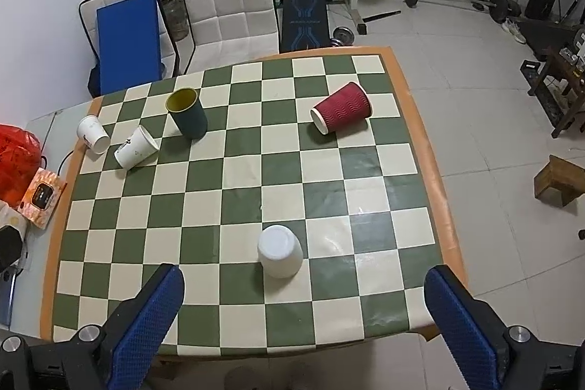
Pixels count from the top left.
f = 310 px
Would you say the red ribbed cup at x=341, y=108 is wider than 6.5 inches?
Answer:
No.
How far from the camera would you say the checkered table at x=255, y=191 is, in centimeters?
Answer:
It's 65.2 centimeters away.
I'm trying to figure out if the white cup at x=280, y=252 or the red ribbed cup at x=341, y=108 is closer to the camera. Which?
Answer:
That would be the white cup.
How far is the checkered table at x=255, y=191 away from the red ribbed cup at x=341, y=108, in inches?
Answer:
That's roughly 10.0 inches.
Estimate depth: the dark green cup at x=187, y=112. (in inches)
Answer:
Around 25.1 inches.
